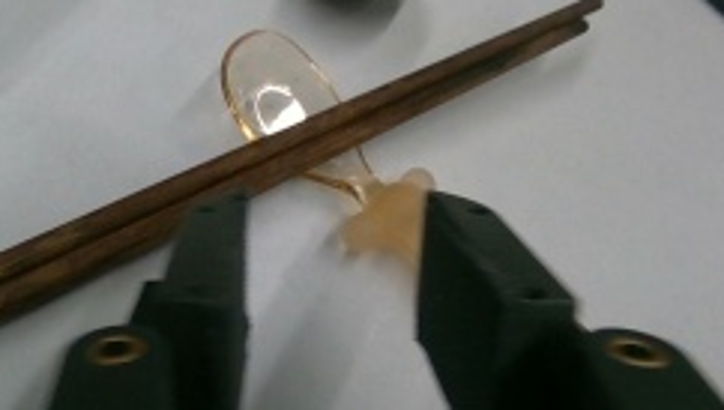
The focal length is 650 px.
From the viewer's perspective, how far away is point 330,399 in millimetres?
131

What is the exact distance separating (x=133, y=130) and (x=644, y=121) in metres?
0.144

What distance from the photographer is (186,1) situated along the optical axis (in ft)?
0.599

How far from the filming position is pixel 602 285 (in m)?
0.162

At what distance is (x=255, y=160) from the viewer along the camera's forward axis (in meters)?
0.151

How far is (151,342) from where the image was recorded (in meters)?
0.066

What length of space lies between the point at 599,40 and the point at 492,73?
0.157ft

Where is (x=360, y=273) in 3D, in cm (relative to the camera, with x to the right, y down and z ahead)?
(-0.1, 1.6, 14.8)

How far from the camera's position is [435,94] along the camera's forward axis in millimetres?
177

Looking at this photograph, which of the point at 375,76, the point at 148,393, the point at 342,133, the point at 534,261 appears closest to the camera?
the point at 148,393

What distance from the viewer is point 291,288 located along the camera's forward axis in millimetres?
142

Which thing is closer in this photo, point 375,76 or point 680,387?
point 680,387

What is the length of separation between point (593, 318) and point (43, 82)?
145 millimetres

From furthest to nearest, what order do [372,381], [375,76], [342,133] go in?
[375,76]
[342,133]
[372,381]

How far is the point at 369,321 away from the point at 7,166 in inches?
3.54

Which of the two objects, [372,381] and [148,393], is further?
[372,381]

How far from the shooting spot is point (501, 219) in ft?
0.303

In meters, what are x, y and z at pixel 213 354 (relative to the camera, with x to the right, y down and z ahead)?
(-0.017, 0.017, 0.072)

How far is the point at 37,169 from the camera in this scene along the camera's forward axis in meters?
0.142

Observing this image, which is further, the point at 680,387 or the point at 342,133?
the point at 342,133

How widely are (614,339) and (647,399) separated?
1.0cm

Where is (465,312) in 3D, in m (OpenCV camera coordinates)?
(0.013, 0.013, 0.083)

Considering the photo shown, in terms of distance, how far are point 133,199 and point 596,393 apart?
103mm
